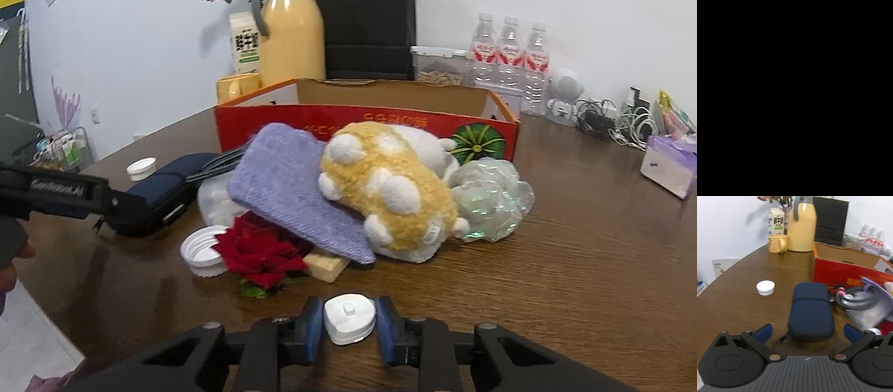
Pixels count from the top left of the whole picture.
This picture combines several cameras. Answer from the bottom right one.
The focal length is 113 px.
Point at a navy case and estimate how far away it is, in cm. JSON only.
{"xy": [811, 310], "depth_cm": 18.1}
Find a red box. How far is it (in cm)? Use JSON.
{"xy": [840, 271], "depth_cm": 26.2}
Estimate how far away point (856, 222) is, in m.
0.578
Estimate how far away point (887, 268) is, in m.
0.382
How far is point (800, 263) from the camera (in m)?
0.398
